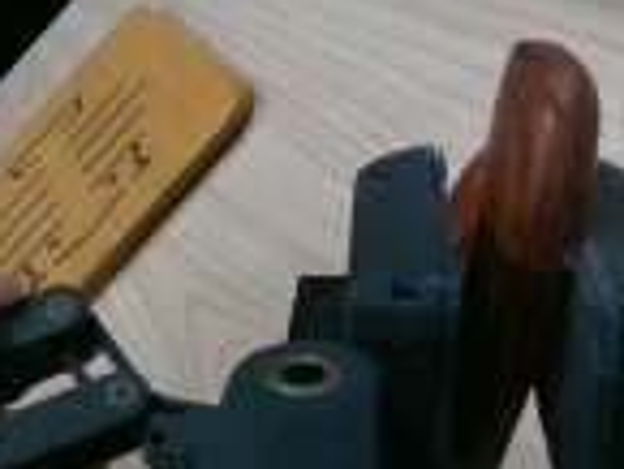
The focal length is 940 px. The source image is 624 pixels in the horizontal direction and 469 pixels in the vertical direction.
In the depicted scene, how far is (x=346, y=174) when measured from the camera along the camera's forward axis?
265 millimetres

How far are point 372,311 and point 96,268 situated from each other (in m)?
0.250

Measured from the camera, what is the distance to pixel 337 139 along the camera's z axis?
0.908 ft

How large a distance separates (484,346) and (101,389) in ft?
0.360

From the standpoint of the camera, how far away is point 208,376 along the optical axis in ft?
0.843

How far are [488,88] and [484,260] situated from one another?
16.4cm

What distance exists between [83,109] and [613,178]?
32.2cm

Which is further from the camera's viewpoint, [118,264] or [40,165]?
[40,165]

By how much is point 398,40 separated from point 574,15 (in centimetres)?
6.4

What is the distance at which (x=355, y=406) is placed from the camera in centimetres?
6.8

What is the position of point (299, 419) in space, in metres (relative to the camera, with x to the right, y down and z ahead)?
(-0.001, 0.013, 0.067)

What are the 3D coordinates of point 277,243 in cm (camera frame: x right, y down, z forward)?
(-0.9, 0.2, 26.9)

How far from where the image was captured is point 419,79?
0.266 metres

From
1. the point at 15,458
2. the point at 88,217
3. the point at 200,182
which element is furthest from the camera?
the point at 88,217

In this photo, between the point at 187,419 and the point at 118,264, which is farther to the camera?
the point at 118,264

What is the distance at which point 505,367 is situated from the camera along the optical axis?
0.088 meters

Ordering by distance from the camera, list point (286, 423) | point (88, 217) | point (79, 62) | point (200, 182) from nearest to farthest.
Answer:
1. point (286, 423)
2. point (200, 182)
3. point (88, 217)
4. point (79, 62)

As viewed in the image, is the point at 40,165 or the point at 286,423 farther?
the point at 40,165

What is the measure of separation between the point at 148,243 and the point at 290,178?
0.199 ft

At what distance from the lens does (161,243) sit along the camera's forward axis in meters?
0.310

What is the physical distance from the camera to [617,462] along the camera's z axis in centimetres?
7.7

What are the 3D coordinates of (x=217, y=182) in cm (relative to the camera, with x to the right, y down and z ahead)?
(-3.0, -1.7, 30.9)

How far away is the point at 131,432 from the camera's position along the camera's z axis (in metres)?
0.181
